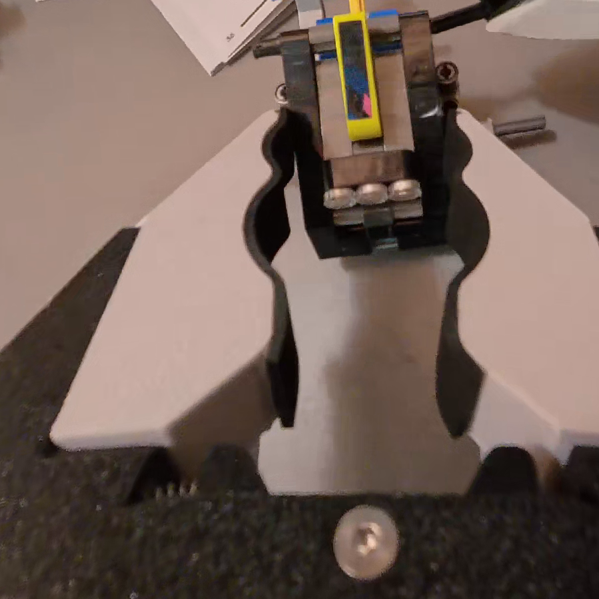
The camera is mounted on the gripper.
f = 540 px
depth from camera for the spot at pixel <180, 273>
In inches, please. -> 3.5
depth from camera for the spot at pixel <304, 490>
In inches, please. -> 6.6
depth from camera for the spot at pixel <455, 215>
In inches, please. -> 4.0
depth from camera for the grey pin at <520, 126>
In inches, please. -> 6.0
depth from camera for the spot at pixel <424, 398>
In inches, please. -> 6.3
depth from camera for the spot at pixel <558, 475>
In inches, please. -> 2.7
